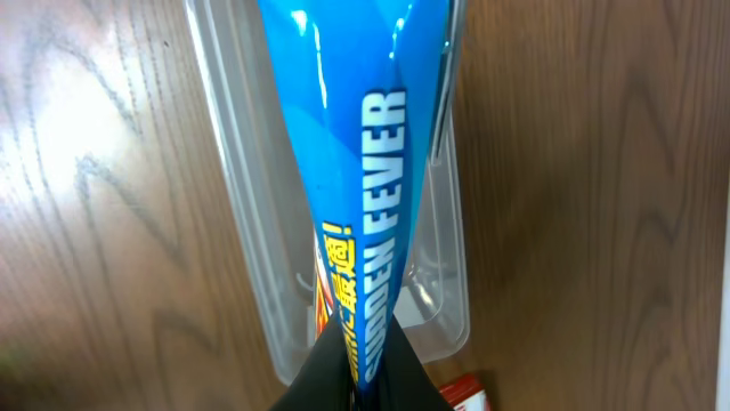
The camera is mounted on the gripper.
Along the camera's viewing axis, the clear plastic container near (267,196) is 31.2 cm out.
